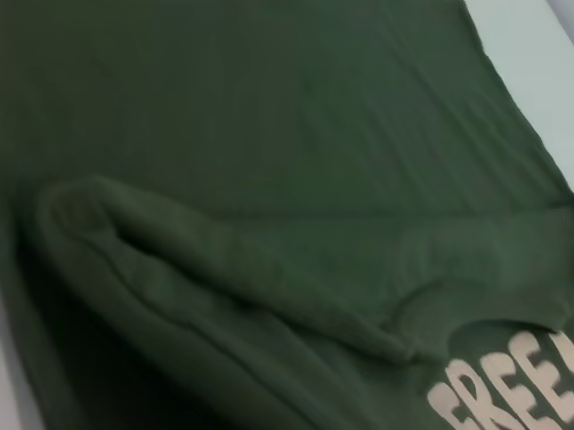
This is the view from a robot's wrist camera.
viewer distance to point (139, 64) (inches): 13
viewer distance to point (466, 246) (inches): 17
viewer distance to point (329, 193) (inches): 15
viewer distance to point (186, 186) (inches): 12
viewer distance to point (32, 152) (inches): 10
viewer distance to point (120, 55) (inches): 13
